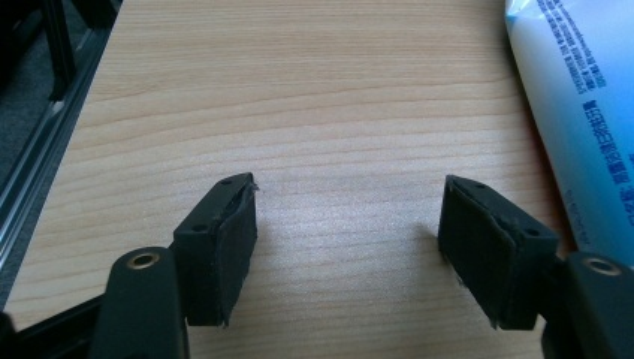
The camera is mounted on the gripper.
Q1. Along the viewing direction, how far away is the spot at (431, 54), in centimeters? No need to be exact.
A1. 15 centimeters

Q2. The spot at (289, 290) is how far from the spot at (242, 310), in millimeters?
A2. 15 millimeters

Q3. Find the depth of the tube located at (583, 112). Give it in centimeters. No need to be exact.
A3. 10 centimeters

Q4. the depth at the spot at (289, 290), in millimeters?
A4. 98 millimeters

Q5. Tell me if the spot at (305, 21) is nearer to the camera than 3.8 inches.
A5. no

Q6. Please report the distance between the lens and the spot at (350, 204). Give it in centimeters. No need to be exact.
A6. 11 centimeters

